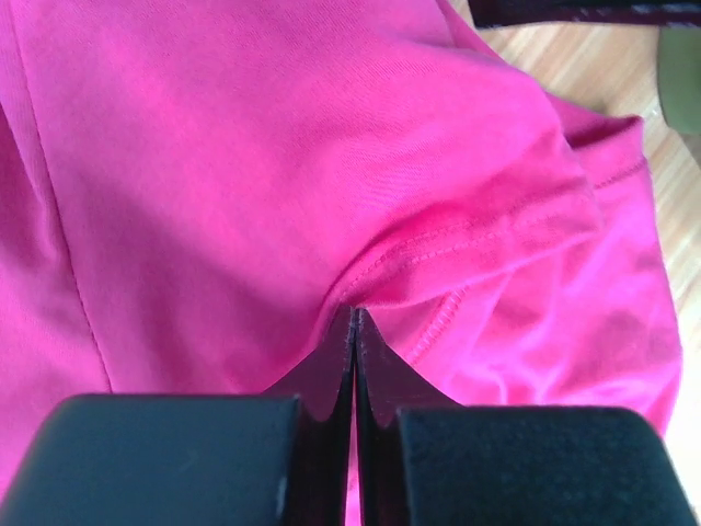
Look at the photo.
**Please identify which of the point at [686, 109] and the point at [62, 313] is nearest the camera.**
the point at [62, 313]

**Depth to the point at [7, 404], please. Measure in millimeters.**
115 millimetres

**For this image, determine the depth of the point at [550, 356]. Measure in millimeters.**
175 millimetres

